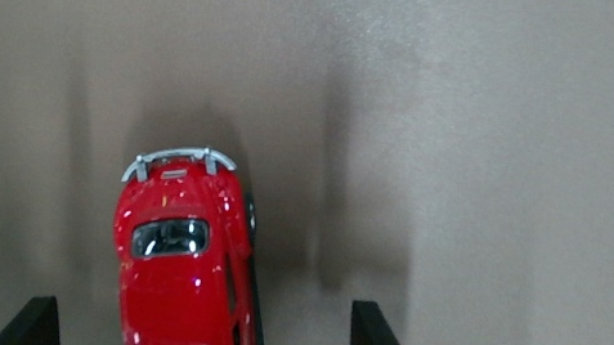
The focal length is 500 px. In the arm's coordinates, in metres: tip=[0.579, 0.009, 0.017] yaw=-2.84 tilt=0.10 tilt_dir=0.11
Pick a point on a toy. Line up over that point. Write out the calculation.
Toy: at (183, 219)
Going straight down, the gripper lands at: (209, 313)
Error right in the picture ≈ -0.005 m
Error up in the picture ≈ 0.035 m
Picture right, in the arm's axes = (cos(yaw), sin(yaw)) = (cos(-2.84), sin(-2.84)) = (-0.955, -0.297)
Picture up, in the arm's axes = (-sin(yaw), cos(yaw)) = (0.297, -0.955)
Move = error right · picture right + error up · picture up = -0.005 · (-0.955, -0.297) + 0.035 · (0.297, -0.955) = (0.015, -0.032) m
Target = tip + move = (0.579, 0.009) + (0.015, -0.032) = (0.594, -0.023) m
Distance to move = √(0.015² + (-0.032)²) = 0.035 m
Lined up to begin with (within 0.02 m)? 0.035 ≥ 0.02, so no
